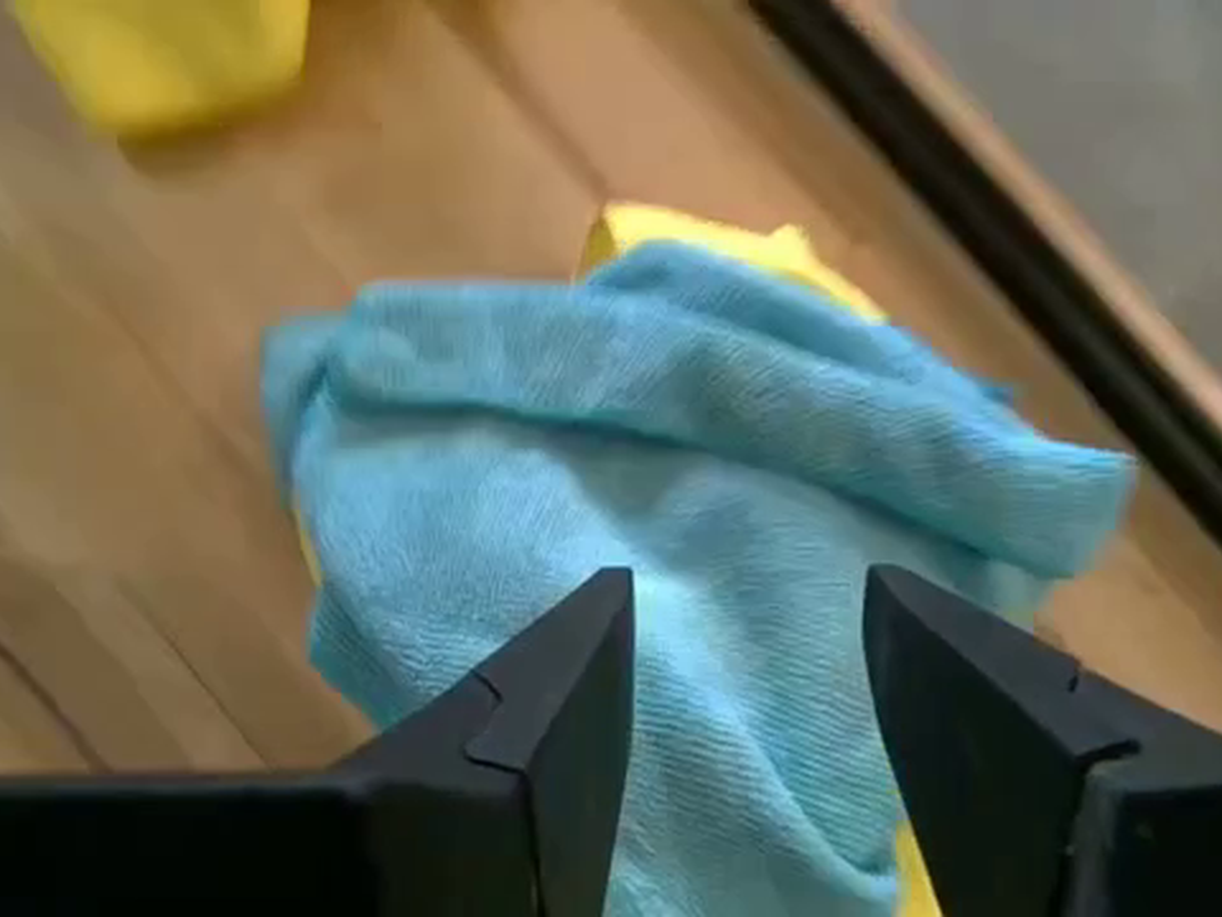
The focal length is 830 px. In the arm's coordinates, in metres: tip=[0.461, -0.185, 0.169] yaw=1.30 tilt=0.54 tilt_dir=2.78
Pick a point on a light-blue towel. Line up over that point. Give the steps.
Light-blue towel: at (658, 419)
Where the gripper would land: (702, 602)
Offset right in the image ≈ -0.011 m
Offset up in the image ≈ 0.048 m
Image right, in the arm's axes = (cos(yaw), sin(yaw)) = (cos(1.30), sin(1.30)) = (0.267, 0.964)
Image up, in the arm's axes = (-sin(yaw), cos(yaw)) = (-0.964, 0.267)
Move = offset right × image right + offset up × image up = -0.011 × (0.267, 0.964) + 0.048 × (-0.964, 0.267) = (-0.049, 0.002) m
New position = tip + move = (0.461, -0.185) + (-0.049, 0.002) = (0.412, -0.183) m
Length of the move = √((-0.049)² + 0.002²) = 0.049 m
Already lined up (within 0.02 m)? 0.049 ≥ 0.02, so no
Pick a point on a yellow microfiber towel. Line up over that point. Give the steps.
Yellow microfiber towel: at (161, 64)
Where the gripper would land: (702, 602)
Offset right in the image ≈ -0.180 m
Offset up in the image ≈ 0.177 m
Image right, in the arm's axes = (cos(yaw), sin(yaw)) = (cos(1.30), sin(1.30)) = (0.267, 0.964)
Image up, in the arm's axes = (-sin(yaw), cos(yaw)) = (-0.964, 0.267)
Move = offset right × image right + offset up × image up = -0.180 × (0.267, 0.964) + 0.177 × (-0.964, 0.267) = (-0.219, -0.126) m
New position = tip + move = (0.461, -0.185) + (-0.219, -0.126) = (0.242, -0.311) m
Length of the move = √((-0.219)² + (-0.126)²) = 0.253 m
Already lined up (within 0.02 m)? 0.253 ≥ 0.02, so no
